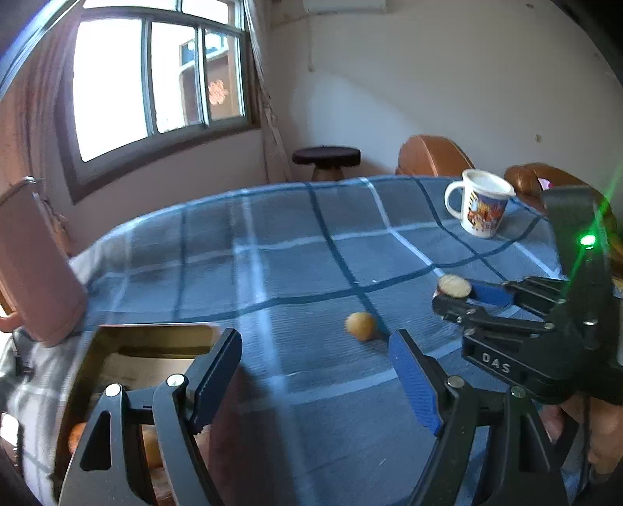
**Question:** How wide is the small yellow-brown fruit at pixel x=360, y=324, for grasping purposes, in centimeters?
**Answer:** I'd estimate 2.7 cm.

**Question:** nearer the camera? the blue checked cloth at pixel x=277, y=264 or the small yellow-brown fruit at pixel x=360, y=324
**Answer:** The small yellow-brown fruit sits closer.

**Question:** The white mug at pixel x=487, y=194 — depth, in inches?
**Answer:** About 11.3 in from the camera.

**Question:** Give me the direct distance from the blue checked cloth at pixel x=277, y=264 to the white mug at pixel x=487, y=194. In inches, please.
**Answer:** 13.2 in or so.

